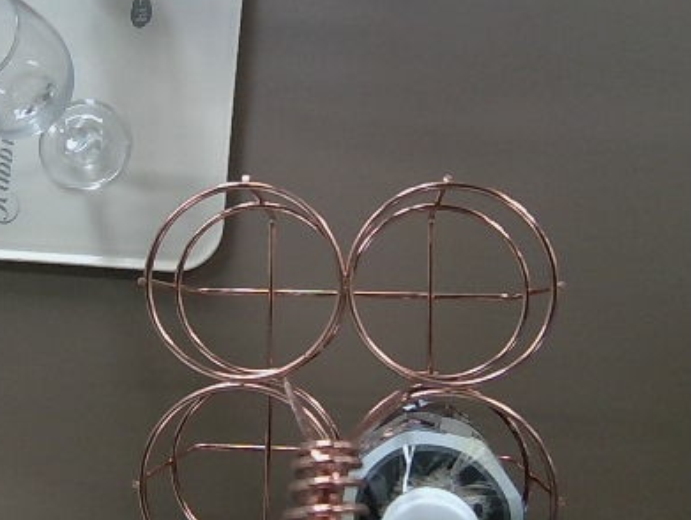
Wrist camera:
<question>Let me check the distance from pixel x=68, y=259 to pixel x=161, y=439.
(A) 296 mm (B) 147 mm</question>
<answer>(B)</answer>
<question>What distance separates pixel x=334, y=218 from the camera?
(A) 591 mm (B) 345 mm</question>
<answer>(A)</answer>
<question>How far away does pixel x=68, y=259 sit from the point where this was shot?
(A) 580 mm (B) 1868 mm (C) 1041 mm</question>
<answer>(A)</answer>
